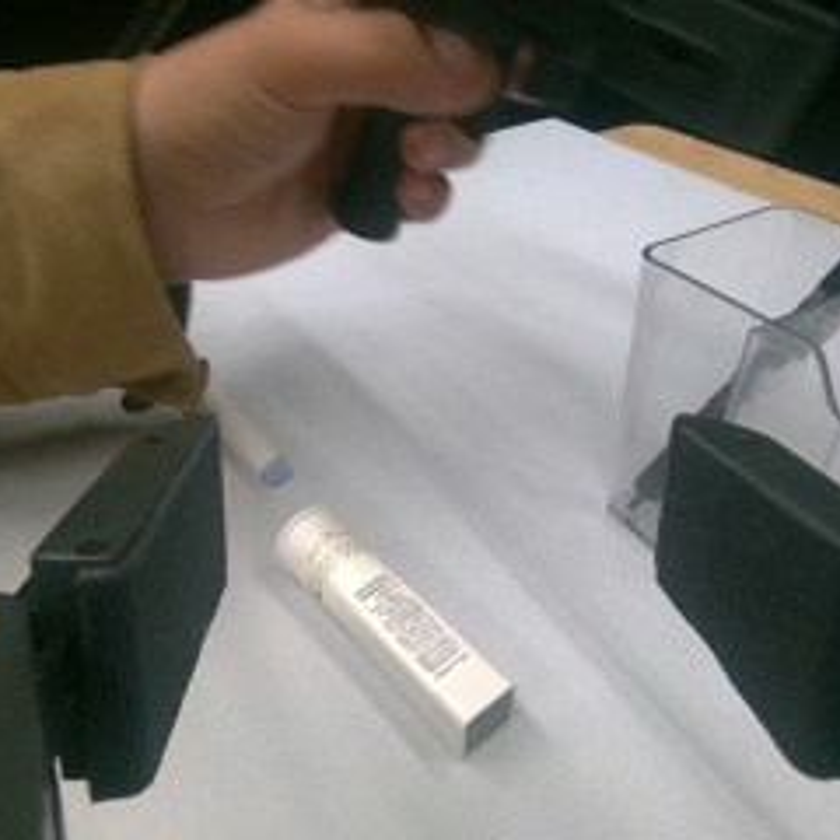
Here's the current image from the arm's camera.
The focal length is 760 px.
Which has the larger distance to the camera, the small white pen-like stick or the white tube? The small white pen-like stick.
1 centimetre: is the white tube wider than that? Yes.
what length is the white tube 8.9 centimetres.
